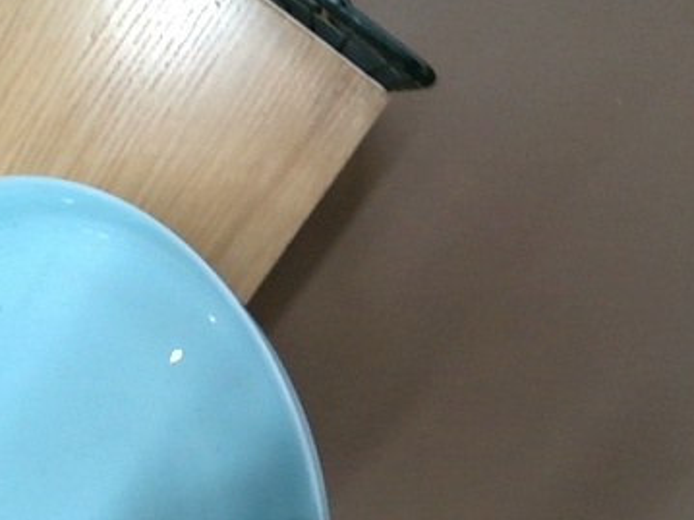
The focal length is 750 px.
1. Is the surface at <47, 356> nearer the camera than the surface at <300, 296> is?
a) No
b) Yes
b)
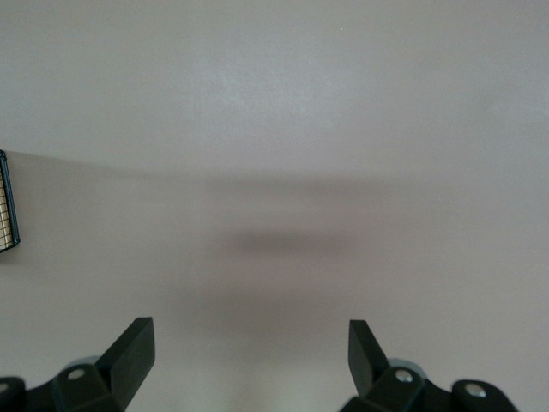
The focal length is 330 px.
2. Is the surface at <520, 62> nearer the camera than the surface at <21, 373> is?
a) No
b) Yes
b)
